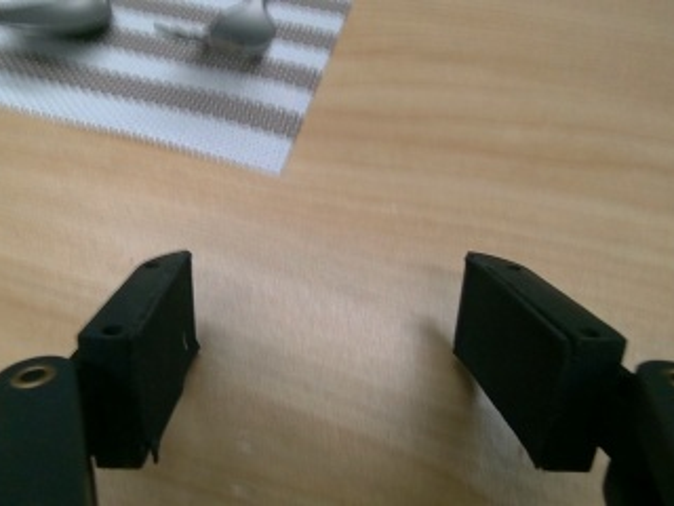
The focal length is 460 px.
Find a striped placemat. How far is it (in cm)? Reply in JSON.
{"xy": [131, 83], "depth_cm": 15.3}
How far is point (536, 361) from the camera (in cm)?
6.9
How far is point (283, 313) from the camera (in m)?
0.112
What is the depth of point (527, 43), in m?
0.171
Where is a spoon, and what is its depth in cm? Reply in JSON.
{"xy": [241, 32], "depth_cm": 16.1}
